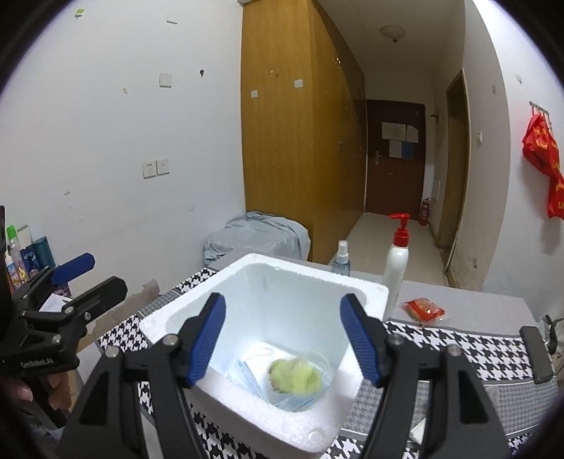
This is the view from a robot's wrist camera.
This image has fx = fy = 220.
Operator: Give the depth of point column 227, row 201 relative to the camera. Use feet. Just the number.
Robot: 5.1
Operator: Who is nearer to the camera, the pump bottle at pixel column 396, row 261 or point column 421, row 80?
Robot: pump bottle at pixel column 396, row 261
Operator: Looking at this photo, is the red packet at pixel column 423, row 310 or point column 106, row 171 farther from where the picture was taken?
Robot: point column 106, row 171
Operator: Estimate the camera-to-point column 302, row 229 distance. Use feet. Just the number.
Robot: 4.9
